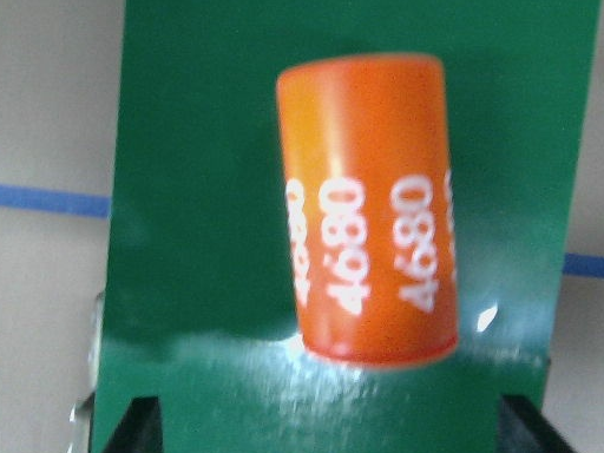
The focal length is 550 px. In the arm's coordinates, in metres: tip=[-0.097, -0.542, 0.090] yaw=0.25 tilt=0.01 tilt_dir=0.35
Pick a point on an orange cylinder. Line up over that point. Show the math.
Orange cylinder: at (362, 117)
Spot straight below the gripper: (325, 377)
Offset right in the image ≈ 0.006 m
Offset up in the image ≈ 0.082 m
Image right, in the arm's axes = (cos(yaw), sin(yaw)) = (cos(0.25), sin(0.25)) = (0.969, 0.247)
Image up, in the arm's axes = (-sin(yaw), cos(yaw)) = (-0.247, 0.969)
Move = offset right · image right + offset up · image up = 0.006 · (0.969, 0.247) + 0.082 · (-0.247, 0.969) = (-0.014, 0.081) m
Target = tip + move = (-0.097, -0.542) + (-0.014, 0.081) = (-0.111, -0.461) m
Distance to move = √((-0.014)² + 0.081²) = 0.082 m
Lined up already (within 0.02 m)? 0.082 ≥ 0.02, so no
